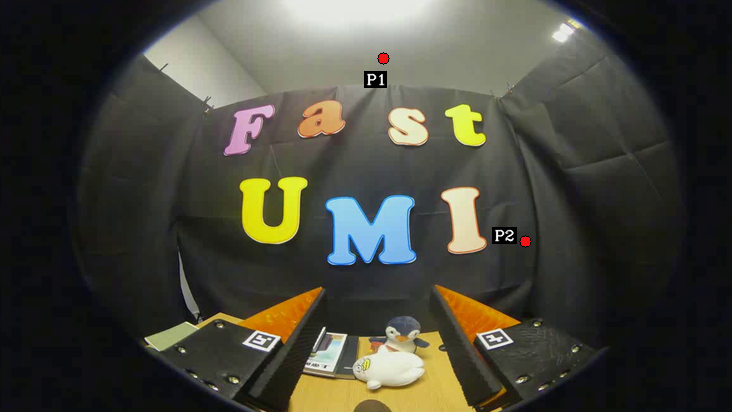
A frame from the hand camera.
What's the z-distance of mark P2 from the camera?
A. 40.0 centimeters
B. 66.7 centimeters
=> B. 66.7 centimeters
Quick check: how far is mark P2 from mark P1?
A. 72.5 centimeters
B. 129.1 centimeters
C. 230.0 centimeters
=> C. 230.0 centimeters
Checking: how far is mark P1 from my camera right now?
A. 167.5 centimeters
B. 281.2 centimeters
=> A. 167.5 centimeters
